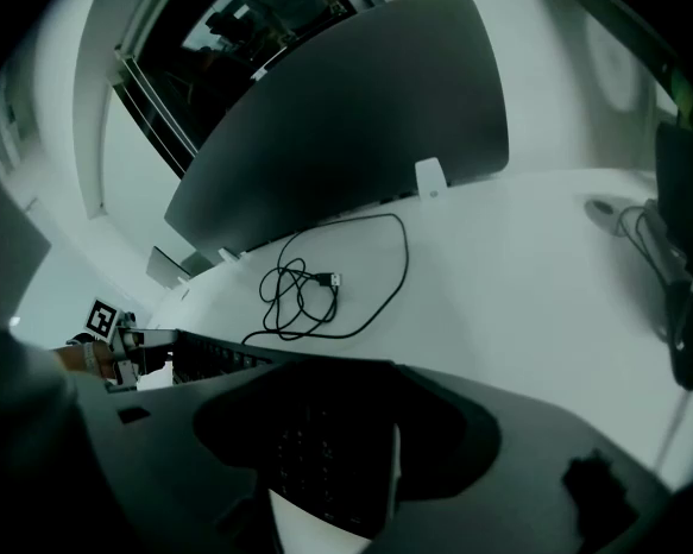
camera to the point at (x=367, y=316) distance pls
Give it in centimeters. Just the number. 18
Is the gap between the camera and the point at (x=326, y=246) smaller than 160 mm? no
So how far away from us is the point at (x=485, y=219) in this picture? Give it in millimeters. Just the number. 178
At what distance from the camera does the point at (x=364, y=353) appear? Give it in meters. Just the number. 0.16
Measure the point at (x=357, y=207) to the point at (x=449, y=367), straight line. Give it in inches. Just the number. 11
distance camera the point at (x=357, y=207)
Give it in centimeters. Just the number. 30
